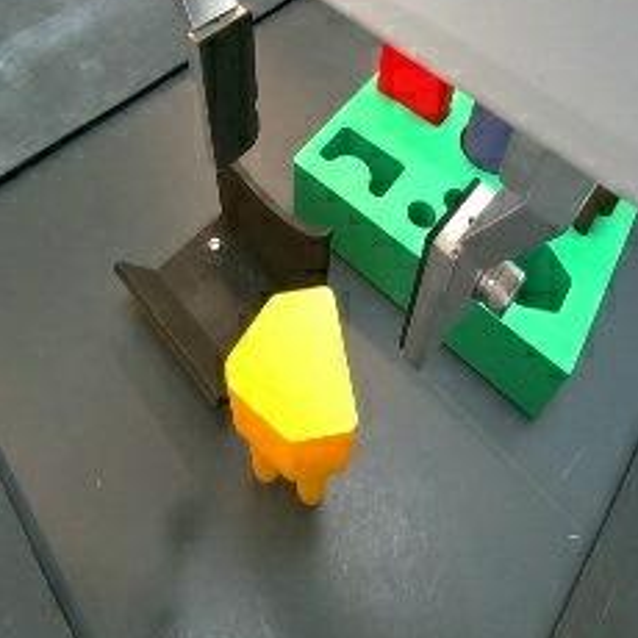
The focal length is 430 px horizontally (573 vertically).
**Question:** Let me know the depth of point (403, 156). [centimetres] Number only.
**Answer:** 35.6

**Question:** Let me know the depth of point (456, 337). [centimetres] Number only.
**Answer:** 32.5

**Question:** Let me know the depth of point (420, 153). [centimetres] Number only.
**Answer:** 35.7

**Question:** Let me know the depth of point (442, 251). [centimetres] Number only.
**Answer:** 11.2

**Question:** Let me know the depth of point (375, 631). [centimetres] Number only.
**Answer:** 25.2

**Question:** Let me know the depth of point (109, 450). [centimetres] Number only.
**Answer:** 28.8

